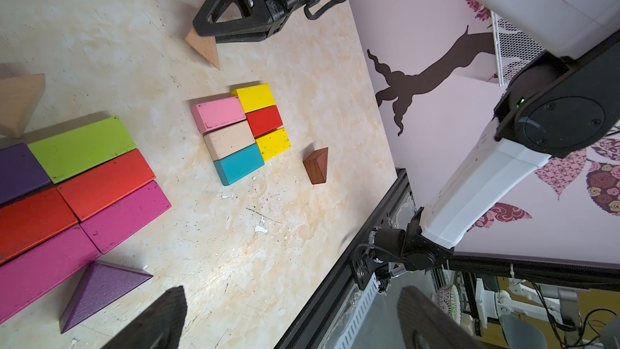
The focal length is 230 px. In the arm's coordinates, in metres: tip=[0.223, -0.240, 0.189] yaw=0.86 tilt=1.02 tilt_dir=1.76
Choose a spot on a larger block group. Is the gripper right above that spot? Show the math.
Larger block group: pixel (61, 193)
Going straight down, the gripper lands at: (153, 265)
Offset right in the picture ≈ -0.073 m
Offset up in the picture ≈ 0.052 m
Picture right, in the arm's axes = (cos(yaw), sin(yaw)) = (cos(0.86), sin(0.86)) = (0.652, 0.758)
Picture up, in the arm's axes = (-sin(yaw), cos(yaw)) = (-0.758, 0.652)
Move = offset right × picture right + offset up × picture up = -0.073 × (0.652, 0.758) + 0.052 × (-0.758, 0.652) = (-0.087, -0.021) m
New position = tip + move = (0.223, -0.240) + (-0.087, -0.021) = (0.136, -0.261) m
Distance to move = √((-0.087)² + (-0.021)²) = 0.089 m
Lined up (within 0.02 m)? 0.089 ≥ 0.02, so no
